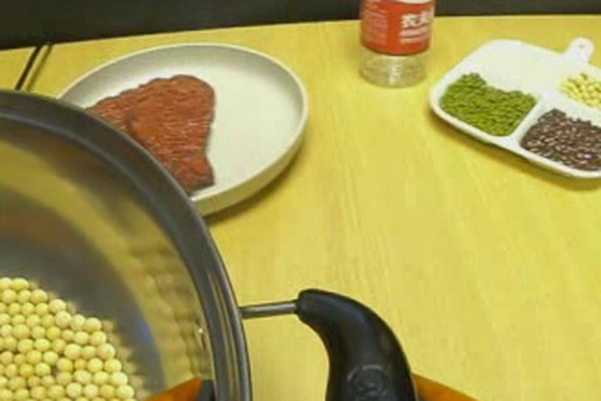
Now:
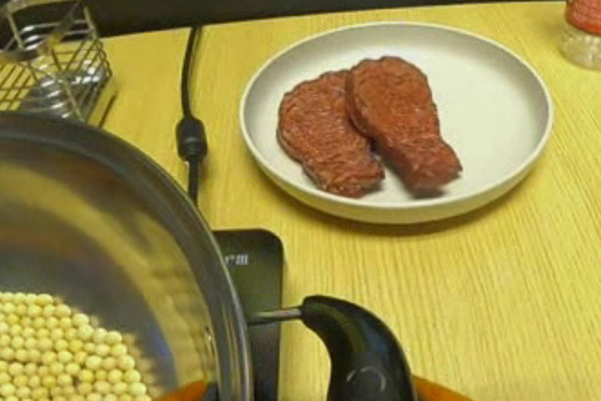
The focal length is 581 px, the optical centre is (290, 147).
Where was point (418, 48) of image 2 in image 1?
[212, 66]
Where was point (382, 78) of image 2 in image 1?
[166, 96]
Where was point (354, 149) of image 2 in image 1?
hidden
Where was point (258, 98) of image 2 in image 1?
hidden
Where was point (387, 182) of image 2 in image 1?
hidden
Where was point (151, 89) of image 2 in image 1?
out of view
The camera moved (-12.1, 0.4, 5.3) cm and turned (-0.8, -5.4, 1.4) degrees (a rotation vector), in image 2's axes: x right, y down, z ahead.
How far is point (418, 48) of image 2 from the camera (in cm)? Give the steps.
In image 1: (212, 66)
Lens distortion: too large to triangulate
Estimated depth ≈ 44.5 cm
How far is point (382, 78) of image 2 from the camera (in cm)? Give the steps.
In image 1: (166, 96)
Lens distortion: too large to triangulate
Estimated depth ≈ 39.1 cm
